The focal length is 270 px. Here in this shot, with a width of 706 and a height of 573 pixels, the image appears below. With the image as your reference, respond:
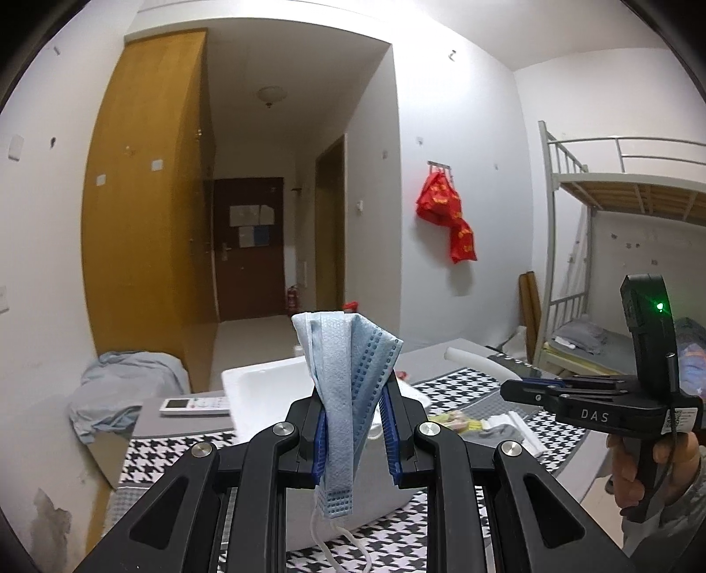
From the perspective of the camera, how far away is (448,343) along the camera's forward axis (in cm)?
82.1

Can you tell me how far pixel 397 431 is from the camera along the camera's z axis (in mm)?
77

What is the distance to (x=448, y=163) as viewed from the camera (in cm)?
157.9

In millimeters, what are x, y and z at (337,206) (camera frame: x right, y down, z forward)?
(-179, -1015, 2604)

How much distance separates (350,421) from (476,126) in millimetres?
2325

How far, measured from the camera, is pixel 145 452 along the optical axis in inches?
12.03

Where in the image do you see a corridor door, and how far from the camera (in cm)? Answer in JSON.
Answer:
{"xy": [249, 246], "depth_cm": 361.1}

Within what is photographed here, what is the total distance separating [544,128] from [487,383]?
1.555 metres

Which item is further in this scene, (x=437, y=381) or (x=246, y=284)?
(x=246, y=284)

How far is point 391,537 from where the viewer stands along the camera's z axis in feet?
0.732

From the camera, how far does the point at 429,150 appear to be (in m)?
1.499

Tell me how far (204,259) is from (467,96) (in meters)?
2.937

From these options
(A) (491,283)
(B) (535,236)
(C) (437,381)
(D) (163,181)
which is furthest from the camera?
(B) (535,236)

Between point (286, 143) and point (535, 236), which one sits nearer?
point (535, 236)

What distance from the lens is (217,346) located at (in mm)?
2708

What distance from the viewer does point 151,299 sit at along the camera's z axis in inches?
43.79

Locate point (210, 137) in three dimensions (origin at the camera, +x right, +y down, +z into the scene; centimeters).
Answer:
(-165.5, -193.9, 233.1)

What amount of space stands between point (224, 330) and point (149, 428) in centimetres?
316.9
